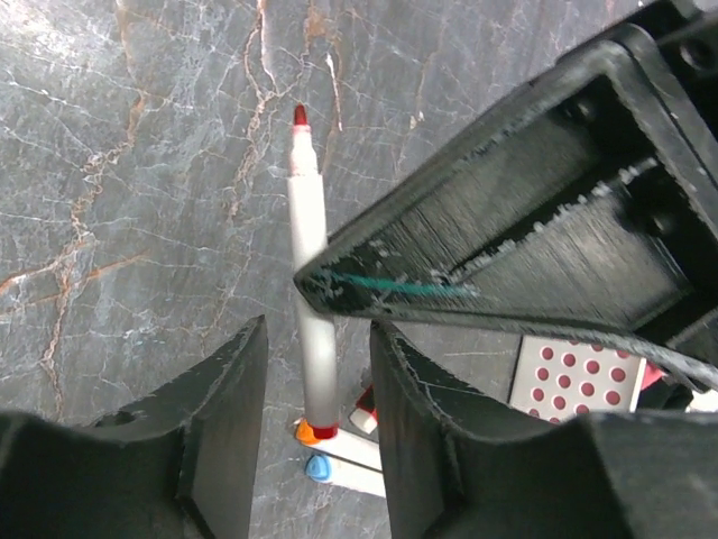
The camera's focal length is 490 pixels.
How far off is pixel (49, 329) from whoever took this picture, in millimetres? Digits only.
154

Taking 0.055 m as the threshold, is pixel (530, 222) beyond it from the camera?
Yes

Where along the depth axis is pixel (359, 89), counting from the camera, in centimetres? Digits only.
22.8

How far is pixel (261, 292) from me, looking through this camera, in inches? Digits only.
8.2

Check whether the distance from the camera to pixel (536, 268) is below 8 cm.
No

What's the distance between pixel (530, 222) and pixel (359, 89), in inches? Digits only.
5.7

